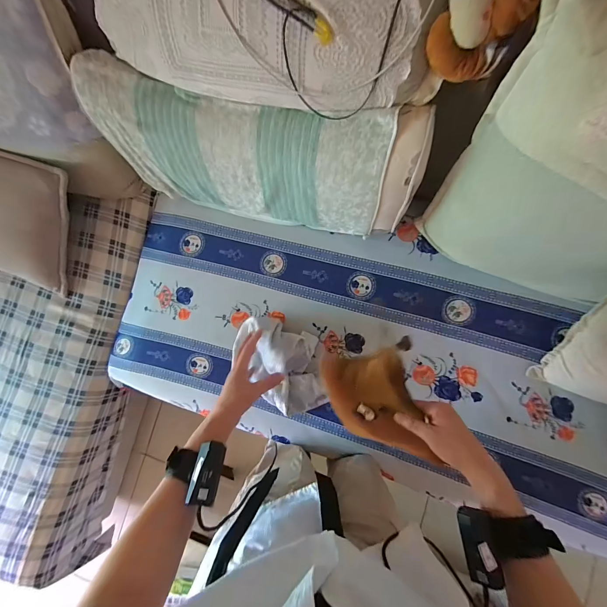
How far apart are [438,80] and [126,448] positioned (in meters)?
1.71

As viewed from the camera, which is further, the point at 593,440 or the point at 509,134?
the point at 593,440

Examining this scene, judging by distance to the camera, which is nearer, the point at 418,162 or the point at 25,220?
the point at 418,162

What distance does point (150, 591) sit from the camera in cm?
32.7

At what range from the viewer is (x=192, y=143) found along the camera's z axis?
0.72 meters

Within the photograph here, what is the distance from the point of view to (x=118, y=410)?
1.14 m

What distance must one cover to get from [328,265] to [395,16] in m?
0.56

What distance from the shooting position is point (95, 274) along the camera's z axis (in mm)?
1066

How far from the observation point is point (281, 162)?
0.70 metres

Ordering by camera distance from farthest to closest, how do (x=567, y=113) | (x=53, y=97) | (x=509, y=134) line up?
(x=53, y=97), (x=509, y=134), (x=567, y=113)

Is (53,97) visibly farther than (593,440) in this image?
No

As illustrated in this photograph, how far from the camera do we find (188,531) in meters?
0.38

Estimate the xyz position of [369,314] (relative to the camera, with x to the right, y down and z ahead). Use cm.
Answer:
(19.7, 3.3, 91.2)

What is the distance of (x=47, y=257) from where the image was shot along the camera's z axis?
100.3 centimetres

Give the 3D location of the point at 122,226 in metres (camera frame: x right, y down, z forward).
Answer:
(-0.636, -0.271, 1.068)

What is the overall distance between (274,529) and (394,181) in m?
0.66

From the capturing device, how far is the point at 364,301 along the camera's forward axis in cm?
91.3

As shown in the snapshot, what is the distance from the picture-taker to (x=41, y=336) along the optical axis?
3.466ft

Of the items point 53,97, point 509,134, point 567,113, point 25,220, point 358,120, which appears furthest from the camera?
point 25,220

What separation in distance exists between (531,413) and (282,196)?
0.90m

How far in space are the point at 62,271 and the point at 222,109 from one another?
803mm

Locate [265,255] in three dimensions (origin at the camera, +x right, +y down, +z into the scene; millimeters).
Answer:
(-120, -151, 958)

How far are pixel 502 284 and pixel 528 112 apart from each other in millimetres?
468
